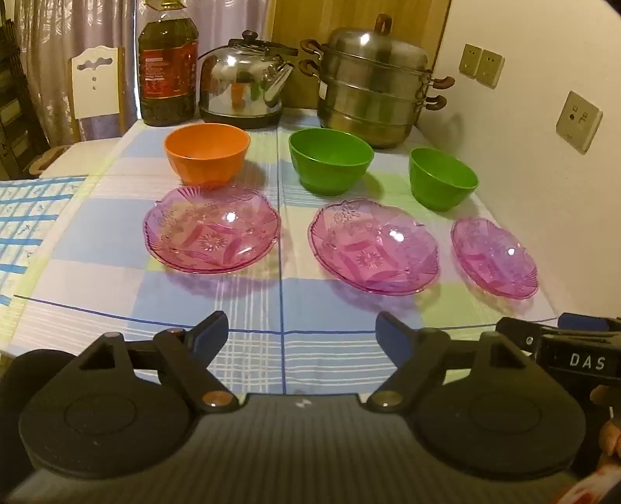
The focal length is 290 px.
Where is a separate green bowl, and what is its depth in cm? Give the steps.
Pixel: (320, 170)
Edges: (291, 157), (367, 167)
Size in the image = √((367 - 291)² + (167 - 157)²) = 77 px
Physical size ≈ 12.4 cm
Distance = focal length × physical size / size in the image = 290 × 12.4 / 77 = 46.7 cm
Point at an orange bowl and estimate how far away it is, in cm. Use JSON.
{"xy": [199, 147], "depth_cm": 50.4}
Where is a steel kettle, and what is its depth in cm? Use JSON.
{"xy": [244, 74], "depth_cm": 57.7}
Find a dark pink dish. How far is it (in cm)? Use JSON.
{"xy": [197, 230], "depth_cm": 40.1}
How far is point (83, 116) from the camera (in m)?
1.162
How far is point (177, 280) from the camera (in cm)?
33.3
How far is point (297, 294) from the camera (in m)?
0.347
